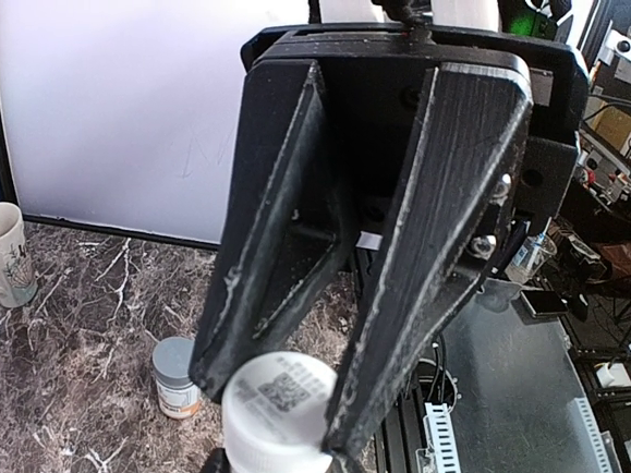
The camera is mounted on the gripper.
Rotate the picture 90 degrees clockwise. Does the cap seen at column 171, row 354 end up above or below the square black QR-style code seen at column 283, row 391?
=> above
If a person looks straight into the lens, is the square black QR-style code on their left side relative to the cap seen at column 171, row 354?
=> yes
